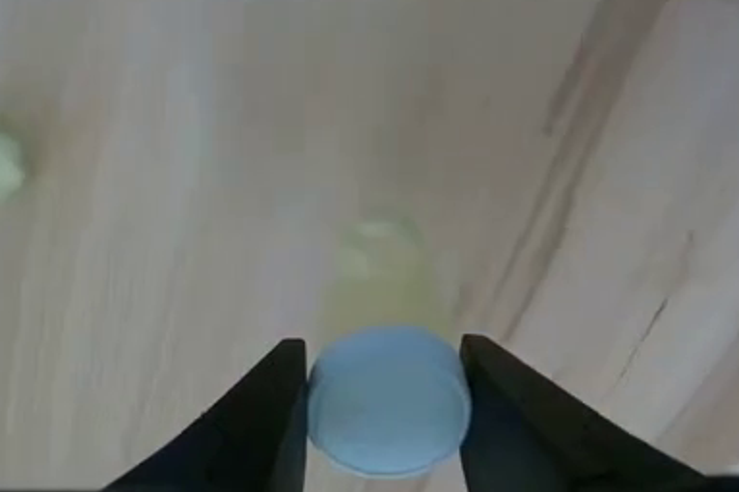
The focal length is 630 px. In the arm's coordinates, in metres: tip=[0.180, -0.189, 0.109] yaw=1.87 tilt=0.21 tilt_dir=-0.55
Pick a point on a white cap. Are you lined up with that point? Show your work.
White cap: pixel (390, 400)
Spot straight below the gripper: (370, 367)
Error right in the picture ≈ 0.003 m
Error up in the picture ≈ 0.006 m, after correcting for the viewing angle (in raw pixels, the point is below the landing spot)
Picture right, in the arm's axes = (cos(yaw), sin(yaw)) = (cos(1.87), sin(1.87)) = (-0.295, 0.956)
Picture up, in the arm's axes = (-sin(yaw), cos(yaw)) = (-0.956, -0.295)
Move = error right * picture right + error up * picture up = 0.003 * (-0.295, 0.956) + 0.006 * (-0.956, -0.295) = (-0.007, 0.001) m
Goal = tip + move = (0.180, -0.189) + (-0.007, 0.001) = (0.173, -0.188) m
Distance to move = sqrt((-0.007)^2 + 0.001^2) = 0.007 m
Lined up (within 0.02 m)? 0.007 < 0.02, so yes
